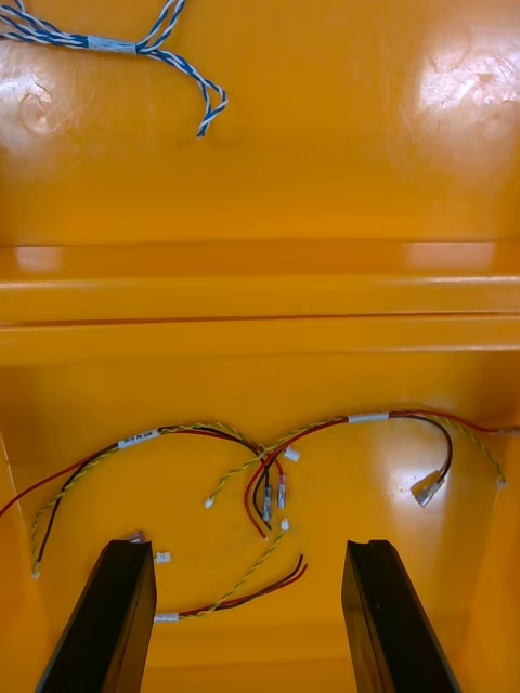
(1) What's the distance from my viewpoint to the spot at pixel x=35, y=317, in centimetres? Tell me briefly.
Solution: Somewhere near 15.3 centimeters.
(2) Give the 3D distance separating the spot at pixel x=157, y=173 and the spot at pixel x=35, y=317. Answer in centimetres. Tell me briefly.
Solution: Just about 8.9 centimeters.
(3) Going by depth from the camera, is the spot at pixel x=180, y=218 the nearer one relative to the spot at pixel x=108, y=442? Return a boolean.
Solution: true
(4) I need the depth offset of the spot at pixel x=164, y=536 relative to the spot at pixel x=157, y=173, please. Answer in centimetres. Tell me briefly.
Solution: That's about 7.2 centimeters.
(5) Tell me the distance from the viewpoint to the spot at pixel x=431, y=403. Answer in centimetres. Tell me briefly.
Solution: Roughly 24.7 centimeters.
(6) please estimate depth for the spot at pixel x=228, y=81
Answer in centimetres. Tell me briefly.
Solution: Depth: 18.4 centimeters.
